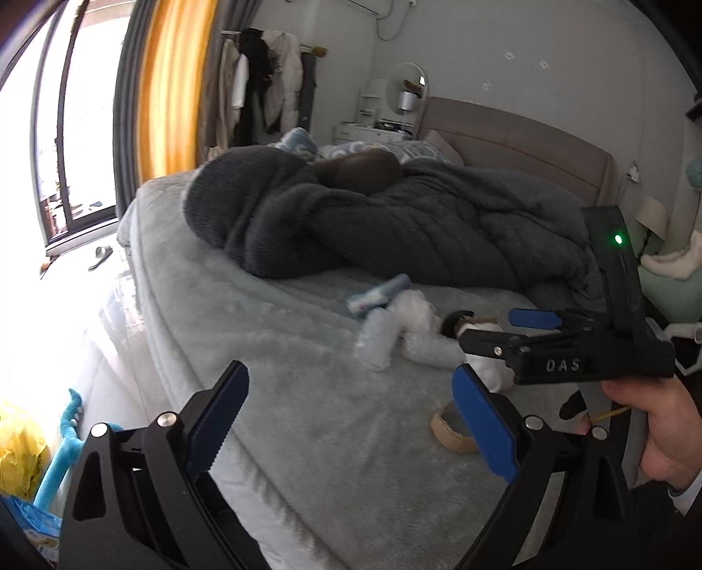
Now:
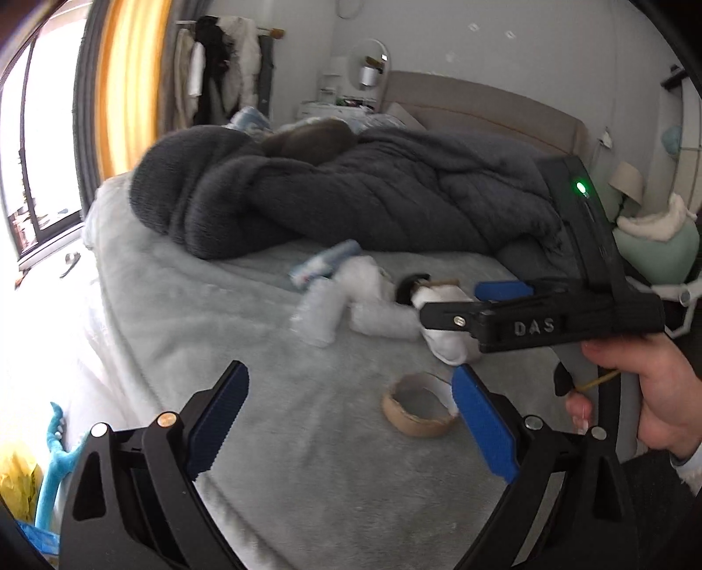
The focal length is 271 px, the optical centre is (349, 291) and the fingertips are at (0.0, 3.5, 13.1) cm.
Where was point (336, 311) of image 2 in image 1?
[392, 340]
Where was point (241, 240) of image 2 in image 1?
[297, 263]
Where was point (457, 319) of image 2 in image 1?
[495, 349]
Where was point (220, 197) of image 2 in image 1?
[283, 221]
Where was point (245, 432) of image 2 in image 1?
[309, 443]
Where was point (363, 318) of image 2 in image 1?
[416, 348]
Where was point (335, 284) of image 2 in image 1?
[391, 315]
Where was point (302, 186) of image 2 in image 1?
[360, 218]
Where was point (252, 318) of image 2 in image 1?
[312, 339]
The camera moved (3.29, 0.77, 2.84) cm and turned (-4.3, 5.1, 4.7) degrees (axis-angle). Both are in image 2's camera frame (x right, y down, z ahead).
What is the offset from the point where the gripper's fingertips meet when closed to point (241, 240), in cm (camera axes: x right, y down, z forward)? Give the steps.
In image 1: (297, 263)
Lens distortion: too large to triangulate
Estimated depth ~ 32.7 cm
Right of the camera ~ -13.9 cm
Down from the camera ~ -6.5 cm
Offset = (right, down, depth) - fingertips = (-13.9, -6.5, 32.7) - (0.0, 3.5, 13.1) = (-13.9, -10.0, 19.6) cm
Between the fingers? no
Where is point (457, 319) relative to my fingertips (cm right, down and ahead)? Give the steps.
In image 1: (495, 349)
Lens distortion: too large to triangulate
Estimated depth ~ 15.1 cm
Right of the camera ~ 6.4 cm
Down from the camera ~ 1.7 cm
Offset = (right, down, depth) - fingertips = (6.4, 1.7, 15.1) - (0.0, 3.5, 13.1) = (6.4, -1.8, 2.0) cm
Between the fingers? no
